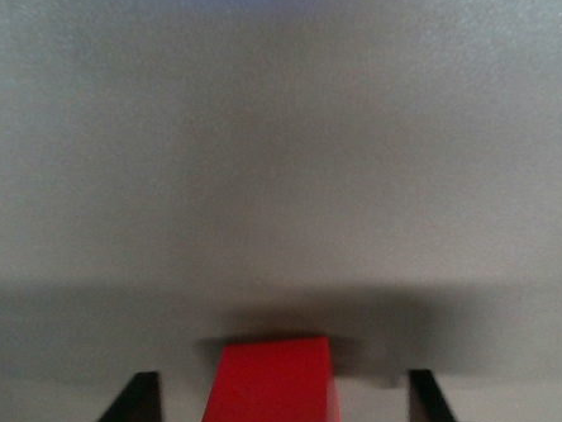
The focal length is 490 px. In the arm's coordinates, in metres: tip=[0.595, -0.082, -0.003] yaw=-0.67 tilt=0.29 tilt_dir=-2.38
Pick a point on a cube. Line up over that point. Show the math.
Cube: pixel (274, 418)
Spot straight below the gripper: (284, 385)
Offset right in the image ≈ 0.001 m
Offset up in the image ≈ 0.018 m, after correcting for the viewing angle (in raw pixels, the point is below the landing spot)
Image right, in the arm's axes = (cos(yaw), sin(yaw)) = (cos(-0.67), sin(-0.67)) = (0.784, -0.621)
Image up, in the arm's axes = (-sin(yaw), cos(yaw)) = (0.621, 0.784)
Move = offset right × image right + offset up × image up = 0.001 × (0.784, -0.621) + 0.018 × (0.621, 0.784) = (0.012, 0.013) m
Goal = tip + move = (0.595, -0.082) + (0.012, 0.013) = (0.607, -0.069) m
Length of the move = √(0.012² + 0.013²) = 0.018 m
Lined up to begin with (within 0.02 m)? 0.018 < 0.02, so yes
